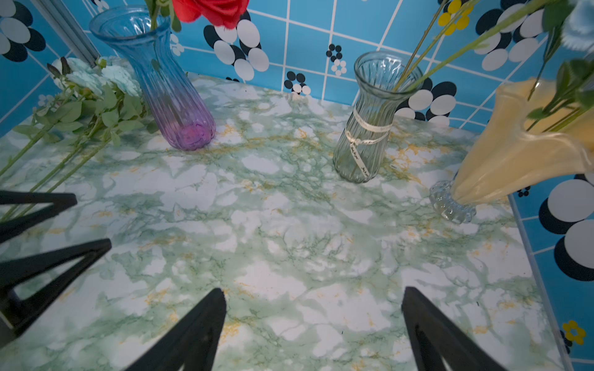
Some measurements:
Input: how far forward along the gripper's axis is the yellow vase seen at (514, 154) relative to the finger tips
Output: about 18.9 cm
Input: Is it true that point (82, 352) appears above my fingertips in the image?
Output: no
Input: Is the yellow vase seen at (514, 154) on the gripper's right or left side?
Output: right
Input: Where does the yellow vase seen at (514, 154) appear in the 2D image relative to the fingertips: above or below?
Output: above
